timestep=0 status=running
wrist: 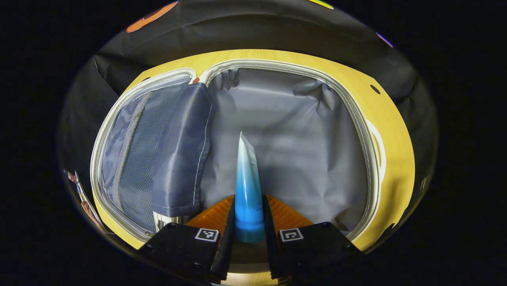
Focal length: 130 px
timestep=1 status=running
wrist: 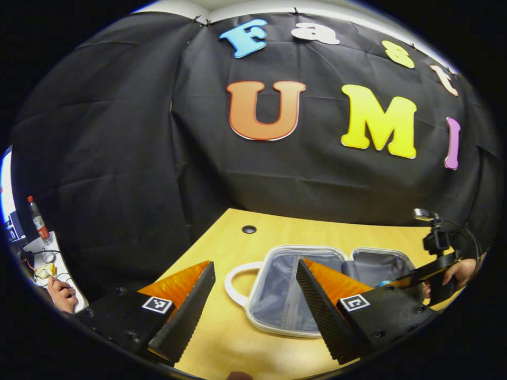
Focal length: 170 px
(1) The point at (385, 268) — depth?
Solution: Approx. 31.2 cm
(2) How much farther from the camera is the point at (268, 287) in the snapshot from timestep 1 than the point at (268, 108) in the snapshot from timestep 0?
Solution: 9.3 cm
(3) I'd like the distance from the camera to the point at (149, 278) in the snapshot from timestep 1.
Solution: Approx. 62.8 cm
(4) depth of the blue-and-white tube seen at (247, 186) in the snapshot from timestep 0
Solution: Approx. 11.4 cm
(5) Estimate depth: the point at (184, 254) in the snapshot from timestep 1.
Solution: Approx. 40.4 cm
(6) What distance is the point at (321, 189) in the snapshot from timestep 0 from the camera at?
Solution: Approx. 13.0 cm
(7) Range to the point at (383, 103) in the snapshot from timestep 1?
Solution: Approx. 41.3 cm
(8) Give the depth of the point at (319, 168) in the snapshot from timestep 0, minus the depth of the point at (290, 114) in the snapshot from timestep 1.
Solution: -40.3 cm
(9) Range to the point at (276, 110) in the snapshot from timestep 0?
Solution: Approx. 17.9 cm
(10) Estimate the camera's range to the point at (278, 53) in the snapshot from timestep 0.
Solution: Approx. 29.6 cm
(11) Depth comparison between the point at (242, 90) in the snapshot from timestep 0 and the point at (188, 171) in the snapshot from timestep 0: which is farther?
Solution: The point at (242, 90) in the snapshot from timestep 0
